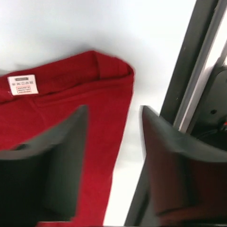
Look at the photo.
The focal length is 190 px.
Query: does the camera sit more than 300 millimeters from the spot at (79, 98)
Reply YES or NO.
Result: NO
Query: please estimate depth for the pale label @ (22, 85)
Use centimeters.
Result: Maybe 22.6 centimeters.
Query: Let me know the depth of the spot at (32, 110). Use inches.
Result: Somewhere near 9.5 inches.
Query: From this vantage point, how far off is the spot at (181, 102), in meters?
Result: Looks like 0.234 meters.
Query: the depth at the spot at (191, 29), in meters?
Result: It's about 0.195 meters away.
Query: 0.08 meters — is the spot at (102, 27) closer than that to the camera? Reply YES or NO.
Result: NO
